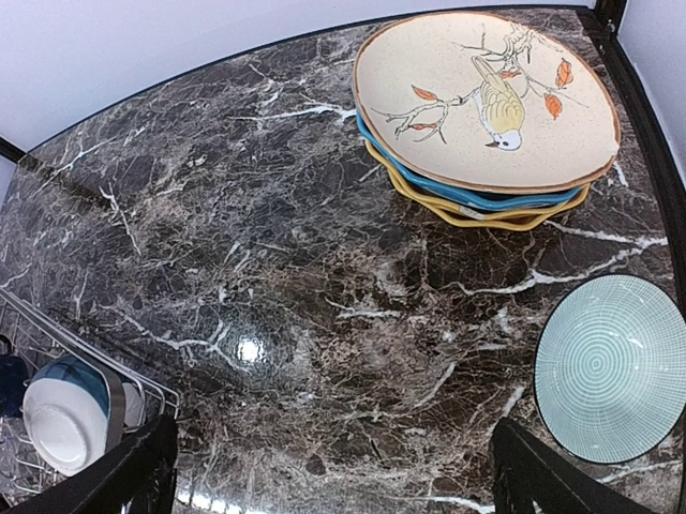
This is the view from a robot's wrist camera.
1. how much further does the gripper need to advance to be level with the teal bowl near (611, 352)
Give it in mm.
83
2. Left or right: which way must the jaws travel to line up with the teal bowl near (611, 352)?
right
